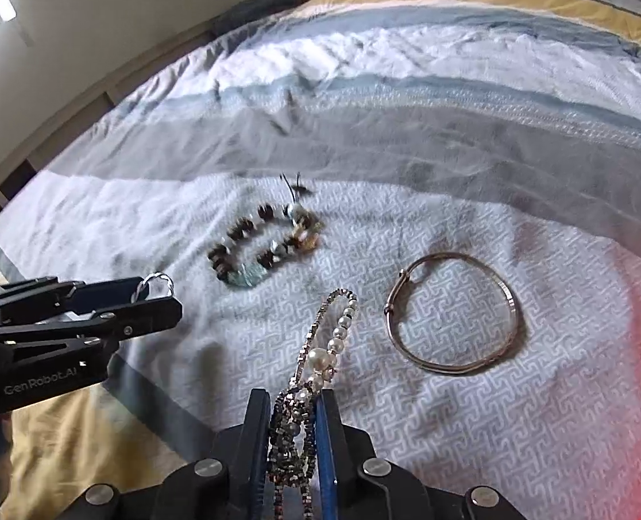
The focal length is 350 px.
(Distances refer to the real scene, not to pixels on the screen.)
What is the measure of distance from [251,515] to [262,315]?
135 millimetres

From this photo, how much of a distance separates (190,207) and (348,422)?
22.6 centimetres

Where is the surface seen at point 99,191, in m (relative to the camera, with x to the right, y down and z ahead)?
(-0.300, -0.105, 0.415)

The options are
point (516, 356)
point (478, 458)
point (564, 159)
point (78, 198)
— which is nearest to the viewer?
point (478, 458)

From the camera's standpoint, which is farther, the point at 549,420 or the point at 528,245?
the point at 528,245

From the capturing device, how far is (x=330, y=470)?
0.076 meters

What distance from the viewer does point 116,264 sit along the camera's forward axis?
0.271m

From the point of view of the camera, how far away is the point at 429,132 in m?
0.285

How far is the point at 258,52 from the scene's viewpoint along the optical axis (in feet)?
2.478

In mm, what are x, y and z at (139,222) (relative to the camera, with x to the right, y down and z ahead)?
(-174, -41, 314)

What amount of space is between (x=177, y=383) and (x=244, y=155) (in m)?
0.238

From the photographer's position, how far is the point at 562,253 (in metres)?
0.170

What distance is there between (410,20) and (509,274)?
777 millimetres

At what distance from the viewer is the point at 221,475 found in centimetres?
6.9

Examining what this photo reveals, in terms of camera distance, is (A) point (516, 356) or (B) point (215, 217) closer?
(A) point (516, 356)

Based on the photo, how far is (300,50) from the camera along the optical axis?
0.629 metres

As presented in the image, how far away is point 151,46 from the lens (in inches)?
52.16

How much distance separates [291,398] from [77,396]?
0.183 metres

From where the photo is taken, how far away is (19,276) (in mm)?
334

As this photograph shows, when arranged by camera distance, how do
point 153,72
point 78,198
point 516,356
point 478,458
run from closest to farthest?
point 478,458 → point 516,356 → point 78,198 → point 153,72

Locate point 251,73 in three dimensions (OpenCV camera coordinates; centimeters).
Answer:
(-12.1, -35.9, 60.0)

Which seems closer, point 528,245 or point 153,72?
point 528,245

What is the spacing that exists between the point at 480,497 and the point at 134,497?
8.2 cm
